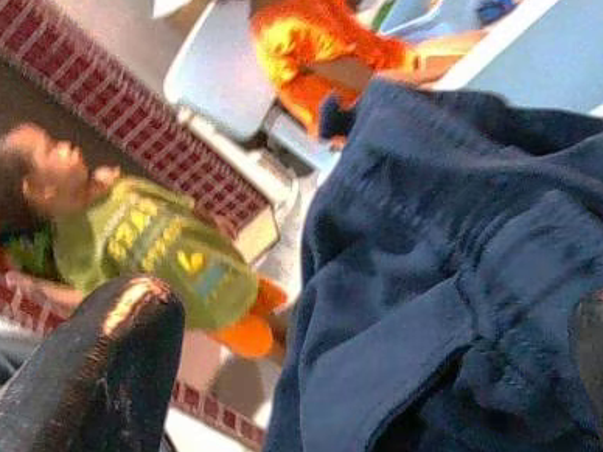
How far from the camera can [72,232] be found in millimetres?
1133

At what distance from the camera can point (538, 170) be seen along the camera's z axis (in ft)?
0.474

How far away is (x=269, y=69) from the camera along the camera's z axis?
1.118 meters

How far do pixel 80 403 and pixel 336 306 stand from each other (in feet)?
0.493

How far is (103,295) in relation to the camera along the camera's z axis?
88 millimetres

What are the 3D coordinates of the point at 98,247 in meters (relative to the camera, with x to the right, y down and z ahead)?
(-0.356, 0.040, 1.132)

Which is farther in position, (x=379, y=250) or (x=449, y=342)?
(x=379, y=250)

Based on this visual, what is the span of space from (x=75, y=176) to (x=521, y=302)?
1.085 metres

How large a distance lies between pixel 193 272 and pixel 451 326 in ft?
3.433

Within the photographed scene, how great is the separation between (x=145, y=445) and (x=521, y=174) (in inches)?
4.18

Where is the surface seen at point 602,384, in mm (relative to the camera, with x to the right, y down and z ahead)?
(45, 23, 89)

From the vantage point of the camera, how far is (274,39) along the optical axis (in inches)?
42.86

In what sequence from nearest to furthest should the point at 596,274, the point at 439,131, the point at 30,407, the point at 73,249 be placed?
the point at 30,407 → the point at 596,274 → the point at 439,131 → the point at 73,249

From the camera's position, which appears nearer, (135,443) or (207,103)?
(135,443)

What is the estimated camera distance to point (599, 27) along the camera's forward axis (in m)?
0.388

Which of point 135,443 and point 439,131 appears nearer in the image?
point 135,443

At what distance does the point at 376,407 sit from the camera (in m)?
0.162

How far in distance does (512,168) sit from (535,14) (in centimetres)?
27.5

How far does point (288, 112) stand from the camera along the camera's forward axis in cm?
124.1

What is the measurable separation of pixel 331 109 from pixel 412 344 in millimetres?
110

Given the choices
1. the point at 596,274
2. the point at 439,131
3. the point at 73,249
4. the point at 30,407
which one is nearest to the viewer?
the point at 30,407

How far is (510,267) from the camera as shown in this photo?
5.58 inches

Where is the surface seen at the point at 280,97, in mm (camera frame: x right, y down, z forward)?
(-36, -231, 1169)
